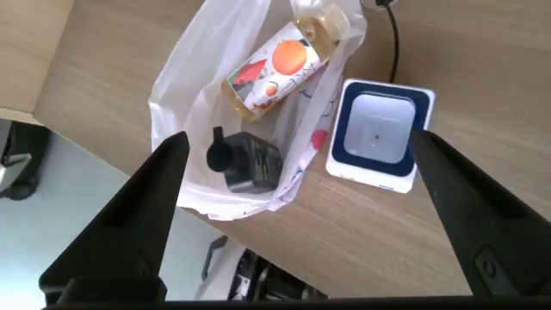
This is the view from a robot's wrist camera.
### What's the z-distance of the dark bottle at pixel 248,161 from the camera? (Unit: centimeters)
The depth is 28.9 centimeters.

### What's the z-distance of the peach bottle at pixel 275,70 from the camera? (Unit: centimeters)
The depth is 34.1 centimeters.

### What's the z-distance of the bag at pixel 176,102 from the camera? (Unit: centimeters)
The depth is 38.1 centimeters.

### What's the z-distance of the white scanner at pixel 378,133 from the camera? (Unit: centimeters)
The depth is 29.3 centimeters.

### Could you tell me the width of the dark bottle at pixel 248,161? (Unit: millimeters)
64 millimeters or so.

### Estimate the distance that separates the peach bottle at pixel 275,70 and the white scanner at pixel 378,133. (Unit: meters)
Looks like 0.142 meters.

